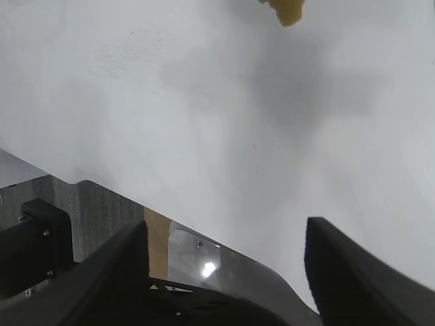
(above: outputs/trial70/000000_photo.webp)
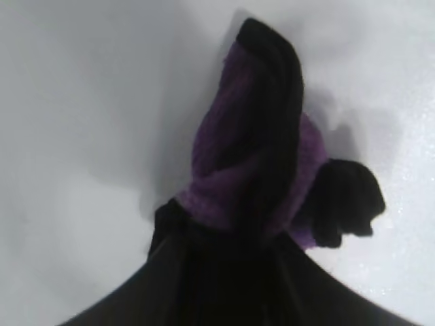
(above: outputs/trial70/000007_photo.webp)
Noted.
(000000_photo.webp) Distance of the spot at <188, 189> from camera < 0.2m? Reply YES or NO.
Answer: NO
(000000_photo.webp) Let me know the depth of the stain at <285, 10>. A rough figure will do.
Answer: 0.29m
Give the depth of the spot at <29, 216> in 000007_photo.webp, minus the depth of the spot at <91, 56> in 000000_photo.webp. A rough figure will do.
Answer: -0.26m
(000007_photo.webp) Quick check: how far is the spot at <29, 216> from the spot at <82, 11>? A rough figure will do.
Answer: 0.11m
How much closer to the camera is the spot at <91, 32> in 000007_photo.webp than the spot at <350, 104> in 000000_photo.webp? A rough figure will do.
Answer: 0.14m
